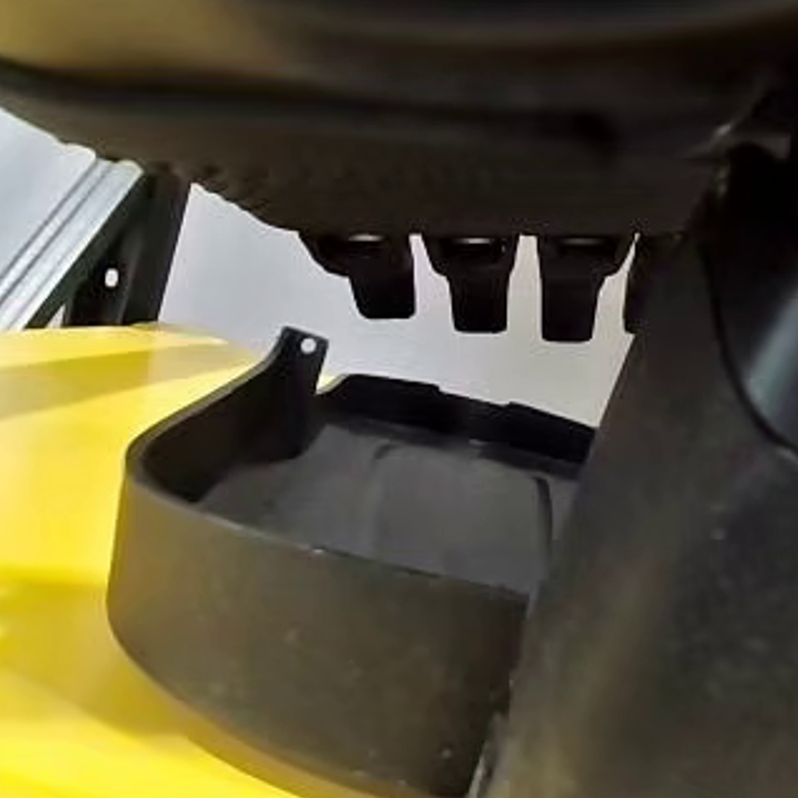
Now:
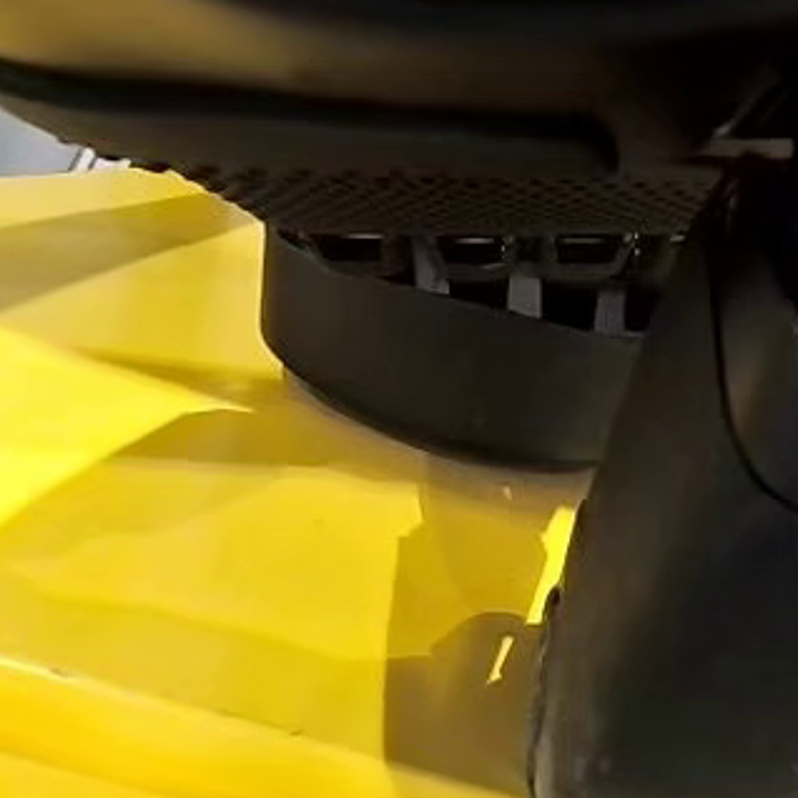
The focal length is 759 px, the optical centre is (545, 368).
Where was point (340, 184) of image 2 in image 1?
on the gripper
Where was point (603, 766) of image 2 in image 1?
on the gripper
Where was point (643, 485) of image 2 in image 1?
on the gripper
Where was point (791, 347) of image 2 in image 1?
on the gripper
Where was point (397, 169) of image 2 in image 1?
on the gripper
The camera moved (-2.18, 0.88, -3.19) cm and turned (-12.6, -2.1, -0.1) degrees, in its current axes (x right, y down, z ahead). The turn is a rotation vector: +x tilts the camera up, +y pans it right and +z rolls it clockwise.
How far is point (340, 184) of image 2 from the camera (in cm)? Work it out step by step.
Match in image 1: it moves with the camera, so can't triangulate
Estimated depth ~ 7.4 cm
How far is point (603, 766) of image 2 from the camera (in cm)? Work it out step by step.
Match in image 1: it moves with the camera, so can't triangulate
Estimated depth ~ 7.3 cm
